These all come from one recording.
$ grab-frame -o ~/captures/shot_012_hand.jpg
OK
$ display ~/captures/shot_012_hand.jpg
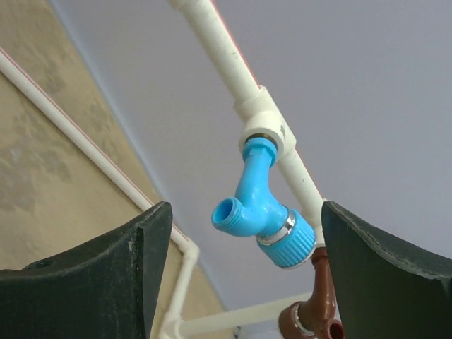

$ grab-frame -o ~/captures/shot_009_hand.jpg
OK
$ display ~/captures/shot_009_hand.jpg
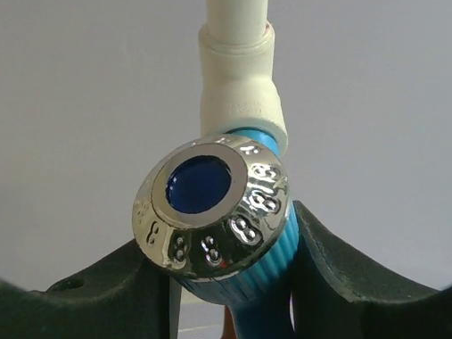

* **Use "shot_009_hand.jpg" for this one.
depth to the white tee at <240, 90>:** 0.164 m
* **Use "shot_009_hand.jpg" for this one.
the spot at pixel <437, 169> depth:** 0.606 m
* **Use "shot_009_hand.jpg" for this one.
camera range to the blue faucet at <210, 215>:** 0.085 m
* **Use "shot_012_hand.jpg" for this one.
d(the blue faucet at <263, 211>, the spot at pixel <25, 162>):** 0.438 m
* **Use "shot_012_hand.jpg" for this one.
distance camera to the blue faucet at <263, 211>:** 0.190 m
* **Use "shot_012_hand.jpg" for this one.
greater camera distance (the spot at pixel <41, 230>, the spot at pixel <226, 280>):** The spot at pixel <226, 280>
